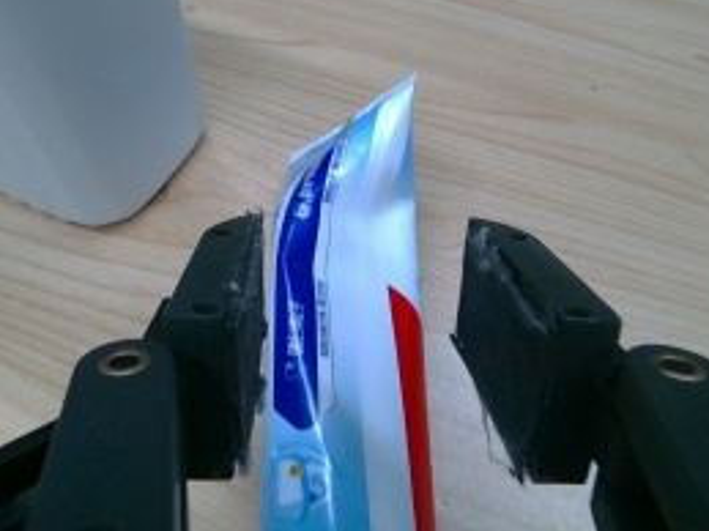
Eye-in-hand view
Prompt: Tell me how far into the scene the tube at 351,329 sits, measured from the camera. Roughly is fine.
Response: 15 cm

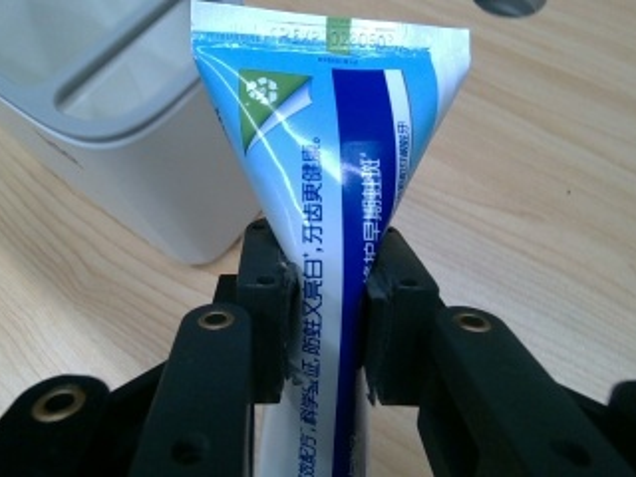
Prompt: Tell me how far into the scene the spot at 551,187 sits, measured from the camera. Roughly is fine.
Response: 24 cm

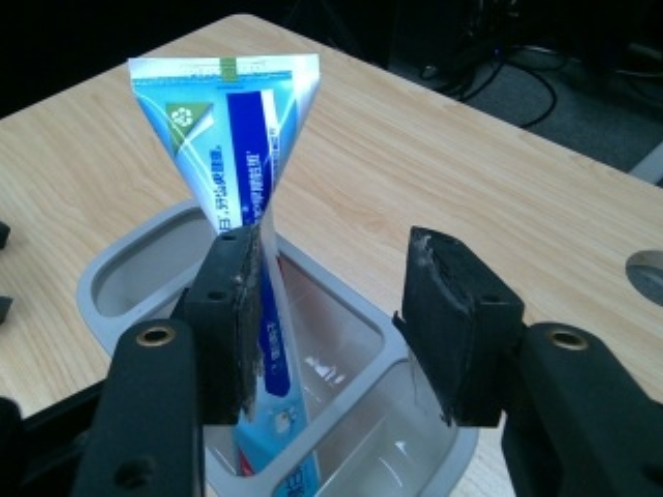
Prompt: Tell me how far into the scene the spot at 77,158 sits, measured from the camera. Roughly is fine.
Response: 39 cm

